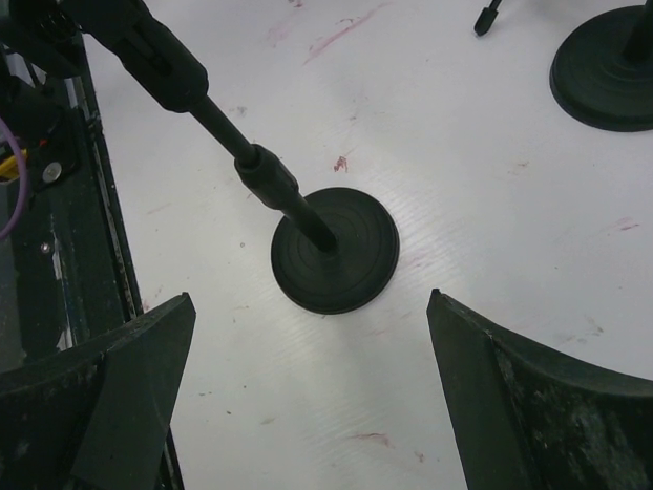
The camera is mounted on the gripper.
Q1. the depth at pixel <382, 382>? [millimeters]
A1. Its depth is about 302 millimeters.

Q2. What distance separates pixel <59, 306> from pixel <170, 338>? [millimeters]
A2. About 383 millimeters, straight-line.

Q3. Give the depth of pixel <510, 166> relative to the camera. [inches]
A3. Looks like 13.0 inches.

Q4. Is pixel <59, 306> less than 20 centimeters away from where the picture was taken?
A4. no

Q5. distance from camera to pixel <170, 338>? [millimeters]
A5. Roughly 126 millimeters from the viewpoint.

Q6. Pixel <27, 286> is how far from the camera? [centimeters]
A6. It's roughly 45.5 centimeters from the lens.

